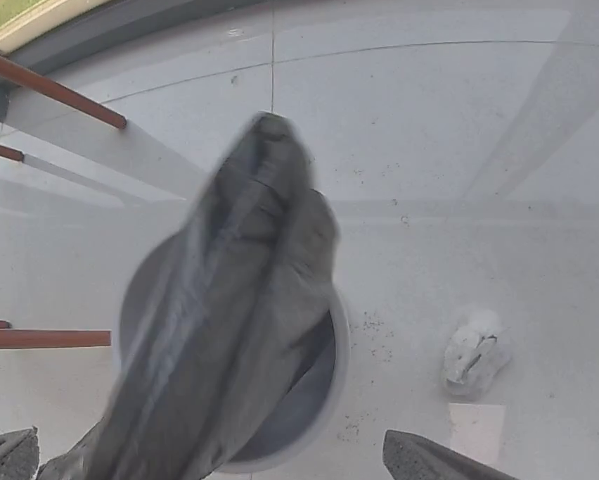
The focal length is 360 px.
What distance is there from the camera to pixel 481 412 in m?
0.443

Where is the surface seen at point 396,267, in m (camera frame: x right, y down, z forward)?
(0.131, 0.035, 0.498)

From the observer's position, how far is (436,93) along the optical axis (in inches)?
20.20

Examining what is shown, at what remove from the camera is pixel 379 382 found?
48.1 cm

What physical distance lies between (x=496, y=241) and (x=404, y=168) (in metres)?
0.156

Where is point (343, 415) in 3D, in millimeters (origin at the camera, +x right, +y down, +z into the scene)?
(69, 241, 485)

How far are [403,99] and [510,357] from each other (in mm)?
377

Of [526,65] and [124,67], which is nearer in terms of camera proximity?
[526,65]

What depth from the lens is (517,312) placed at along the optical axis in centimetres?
45.2

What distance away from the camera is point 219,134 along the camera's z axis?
0.590 meters

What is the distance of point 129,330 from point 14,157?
0.699m

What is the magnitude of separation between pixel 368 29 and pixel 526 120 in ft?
0.890

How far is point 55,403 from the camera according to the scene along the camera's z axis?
1.973 ft

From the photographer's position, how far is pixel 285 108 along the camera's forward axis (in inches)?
22.35

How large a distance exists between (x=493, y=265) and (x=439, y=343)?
0.121 m

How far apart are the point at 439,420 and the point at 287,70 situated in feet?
1.849

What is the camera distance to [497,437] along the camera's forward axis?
432 mm

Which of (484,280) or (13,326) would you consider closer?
(484,280)

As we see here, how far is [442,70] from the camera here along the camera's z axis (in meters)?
0.515

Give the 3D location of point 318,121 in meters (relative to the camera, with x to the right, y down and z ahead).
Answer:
(0.032, -0.179, 0.551)
